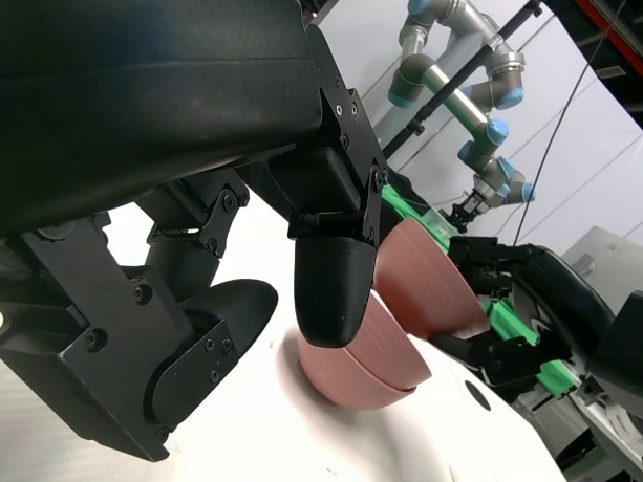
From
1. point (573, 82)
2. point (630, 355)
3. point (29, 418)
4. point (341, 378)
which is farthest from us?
point (573, 82)

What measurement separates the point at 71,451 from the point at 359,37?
2.148 meters

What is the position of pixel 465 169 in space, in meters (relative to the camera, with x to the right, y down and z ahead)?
(0.709, -0.354, 2.032)

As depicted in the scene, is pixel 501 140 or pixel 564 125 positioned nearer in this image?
pixel 501 140

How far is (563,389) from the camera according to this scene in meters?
1.096

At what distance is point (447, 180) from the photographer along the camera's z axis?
2.057 m

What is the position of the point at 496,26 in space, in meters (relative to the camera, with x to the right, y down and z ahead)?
(0.744, -0.912, 1.732)

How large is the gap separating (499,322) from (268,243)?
0.782 m

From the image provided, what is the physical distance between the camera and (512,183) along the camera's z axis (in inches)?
60.65

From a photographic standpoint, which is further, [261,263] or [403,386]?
[261,263]

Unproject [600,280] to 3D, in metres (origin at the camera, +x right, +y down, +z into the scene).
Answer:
(1.072, 0.152, 1.563)

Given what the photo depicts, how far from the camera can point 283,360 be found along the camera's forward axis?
13.84 inches

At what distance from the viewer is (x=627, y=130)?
2.106 metres

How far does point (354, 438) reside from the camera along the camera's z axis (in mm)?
336

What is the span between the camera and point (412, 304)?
0.330 metres

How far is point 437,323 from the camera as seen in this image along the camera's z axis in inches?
12.73

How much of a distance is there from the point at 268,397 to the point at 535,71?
2.264 m

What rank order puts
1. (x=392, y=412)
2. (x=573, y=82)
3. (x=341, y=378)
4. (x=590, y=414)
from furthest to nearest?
1. (x=573, y=82)
2. (x=590, y=414)
3. (x=392, y=412)
4. (x=341, y=378)

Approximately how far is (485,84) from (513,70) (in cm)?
12.0

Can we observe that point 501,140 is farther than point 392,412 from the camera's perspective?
Yes

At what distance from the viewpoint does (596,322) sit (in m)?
0.260

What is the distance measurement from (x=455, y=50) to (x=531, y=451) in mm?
1560

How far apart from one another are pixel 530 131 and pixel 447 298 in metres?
2.157
